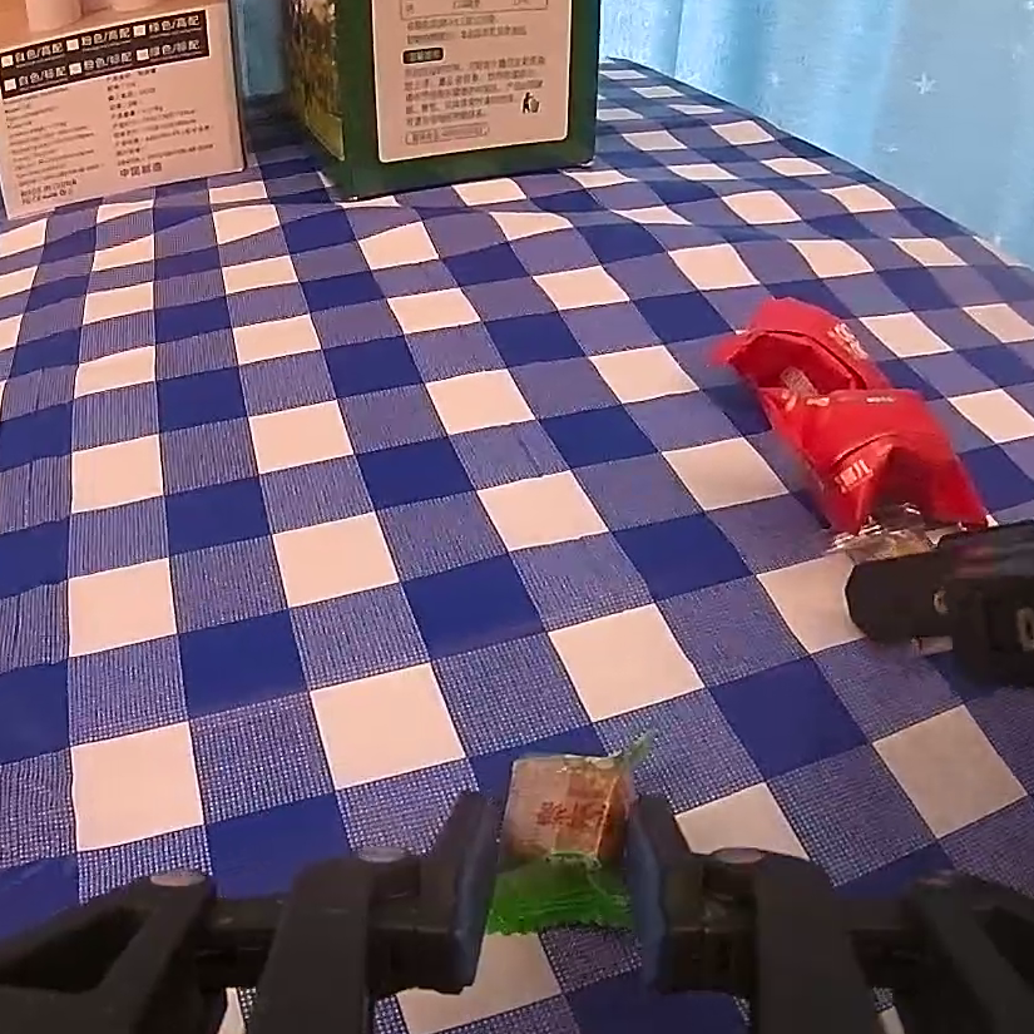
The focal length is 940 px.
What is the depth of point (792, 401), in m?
0.233
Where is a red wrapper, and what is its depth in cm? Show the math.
Location: (804, 350)
Edges: (733, 336), (873, 362)
Apparent size = sqrt((873 - 733)^2 + (362 - 336)^2) = 142 px
True size ≈ 4.4 cm
Distance from the camera = focal length * true size / apparent size = 940 * 4.4 / 142 = 29.1 cm
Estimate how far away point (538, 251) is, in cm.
35.2
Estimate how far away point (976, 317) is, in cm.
35.0
